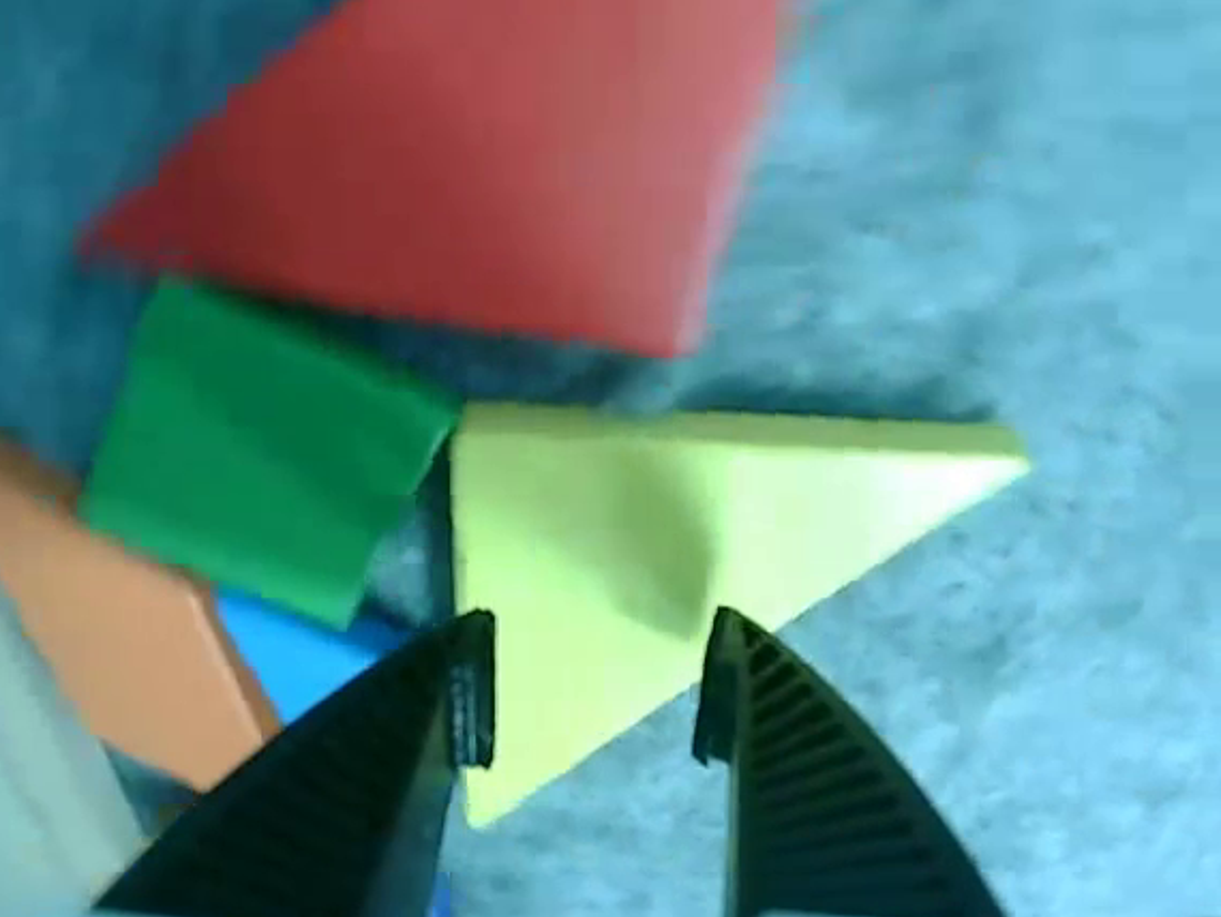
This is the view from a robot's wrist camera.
I'd like to know the width of the green square at 266,451. 3.5 centimeters
Tell me the distance from the camera to the large yellow triangle at 605,530. 12.1 centimeters
Estimate the distance between the camera and the green square at 266,451. 11.5 centimeters
